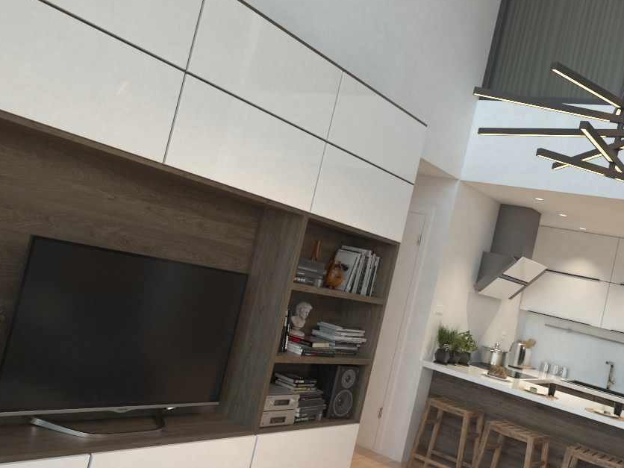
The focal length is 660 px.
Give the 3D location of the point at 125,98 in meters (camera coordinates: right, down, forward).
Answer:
(-0.70, -0.51, 2.51)

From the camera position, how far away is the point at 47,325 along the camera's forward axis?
8.64ft

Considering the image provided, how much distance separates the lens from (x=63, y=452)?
2.57 m

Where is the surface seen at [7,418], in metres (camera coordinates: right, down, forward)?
(-1.22, 0.74, 2.71)

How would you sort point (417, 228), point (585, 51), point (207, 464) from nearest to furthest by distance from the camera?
point (207, 464) < point (585, 51) < point (417, 228)

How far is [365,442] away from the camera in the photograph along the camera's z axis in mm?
5651

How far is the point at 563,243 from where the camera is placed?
699 centimetres

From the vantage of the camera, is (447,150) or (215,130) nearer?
(215,130)

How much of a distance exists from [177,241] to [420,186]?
3.02m

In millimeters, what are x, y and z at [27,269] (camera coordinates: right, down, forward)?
(-1069, 135, 2532)

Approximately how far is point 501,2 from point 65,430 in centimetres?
479

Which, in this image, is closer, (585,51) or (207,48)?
(207,48)

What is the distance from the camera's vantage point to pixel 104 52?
2416 millimetres

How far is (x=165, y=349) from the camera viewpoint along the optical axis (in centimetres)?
312

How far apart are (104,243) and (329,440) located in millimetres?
1888

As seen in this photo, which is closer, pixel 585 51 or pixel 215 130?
pixel 215 130

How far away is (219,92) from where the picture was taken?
287 centimetres

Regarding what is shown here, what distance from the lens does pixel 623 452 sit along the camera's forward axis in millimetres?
4661

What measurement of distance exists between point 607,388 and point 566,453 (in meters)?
2.53

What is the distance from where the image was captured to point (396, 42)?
177 inches

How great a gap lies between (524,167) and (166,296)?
3304 mm

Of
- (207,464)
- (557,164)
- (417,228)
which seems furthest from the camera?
(417,228)

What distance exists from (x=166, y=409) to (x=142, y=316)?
23.9 inches
